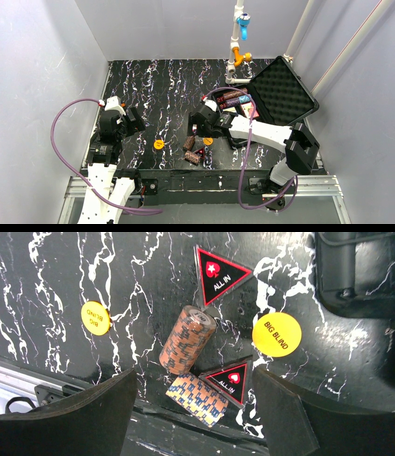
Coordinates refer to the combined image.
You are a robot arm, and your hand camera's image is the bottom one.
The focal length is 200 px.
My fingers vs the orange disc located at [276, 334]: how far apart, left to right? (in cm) 8.4 cm to the right.
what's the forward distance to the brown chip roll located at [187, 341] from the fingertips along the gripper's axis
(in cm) 5.5 cm.
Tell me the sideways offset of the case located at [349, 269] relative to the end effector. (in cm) 12.0 cm to the right.
